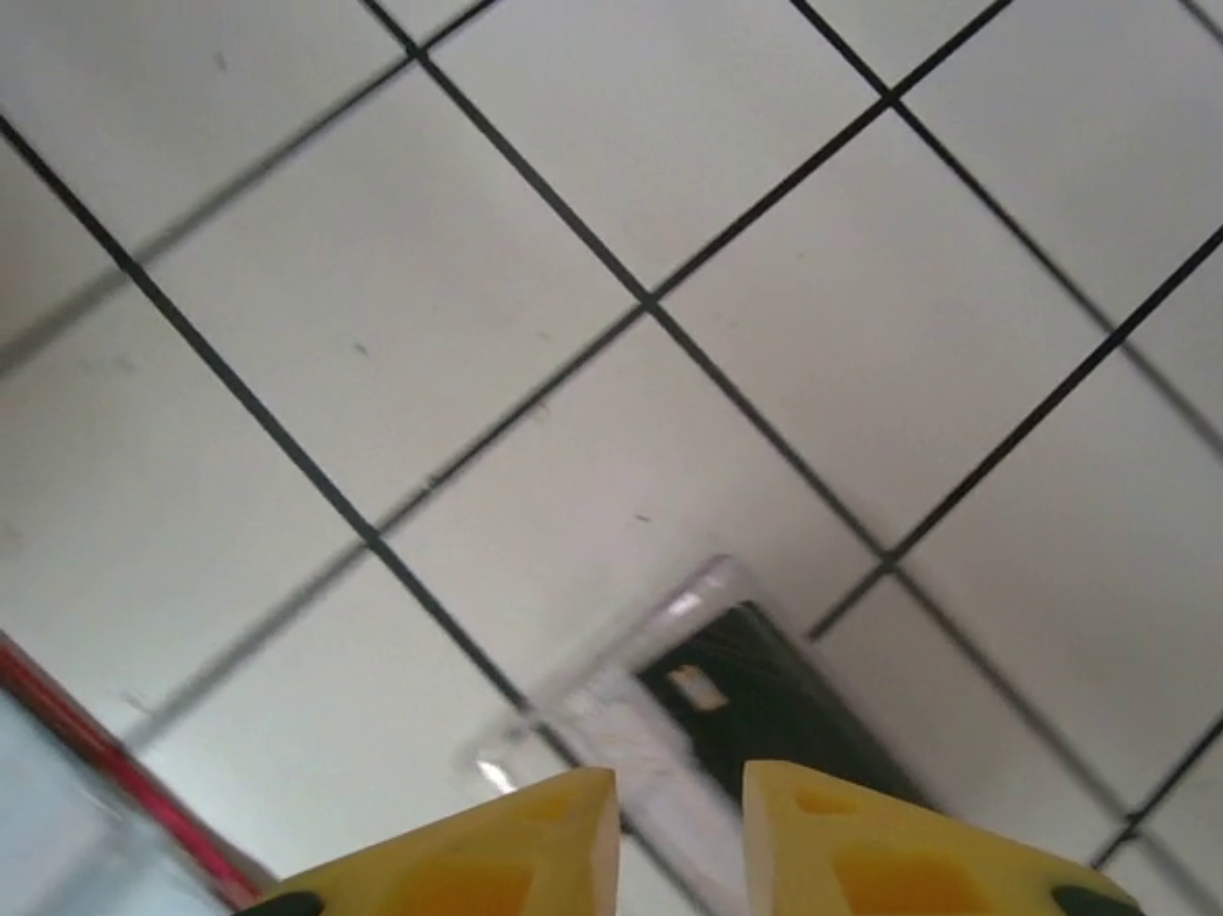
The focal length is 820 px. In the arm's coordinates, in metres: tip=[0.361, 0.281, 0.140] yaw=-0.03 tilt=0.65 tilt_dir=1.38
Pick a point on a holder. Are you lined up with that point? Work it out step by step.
Holder: pixel (81, 757)
Where the gripper would land if it went straight down: (621, 721)
Offset right in the image: about -0.136 m
Offset up in the image: about -0.006 m
Image right, in the arm's axes = (cos(yaw), sin(yaw)) = (cos(-0.03), sin(-0.03)) = (1.000, -0.030)
Image up, in the arm's axes = (-sin(yaw), cos(yaw)) = (0.030, 1.000)
Move = offset right * image right + offset up * image up = -0.136 * (1.000, -0.030) + (-0.006) * (0.030, 1.000) = (-0.136, -0.002) m
Target = tip + move = (0.361, 0.281) + (-0.136, -0.002) = (0.225, 0.279) m
Distance to move = sqrt((-0.136)^2 + (-0.002)^2) = 0.136 m
Lined up (within 0.02 m)? 0.136 >= 0.02, so no
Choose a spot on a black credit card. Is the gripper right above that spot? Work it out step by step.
Black credit card: pixel (778, 716)
Where the gripper would land if it went straight down: (621, 721)
Offset right in the image: about 0.030 m
Offset up in the image: about 0.004 m
Image right, in the arm's axes = (cos(yaw), sin(yaw)) = (cos(-0.03), sin(-0.03)) = (1.000, -0.030)
Image up, in the arm's axes = (-sin(yaw), cos(yaw)) = (0.030, 1.000)
Move = offset right * image right + offset up * image up = 0.030 * (1.000, -0.030) + 0.004 * (0.030, 1.000) = (0.030, 0.003) m
Target = tip + move = (0.361, 0.281) + (0.030, 0.003) = (0.391, 0.284) m
Distance to move = sqrt(0.030^2 + 0.003^2) = 0.030 m
Lined up (within 0.02 m)? 0.030 >= 0.02, so no
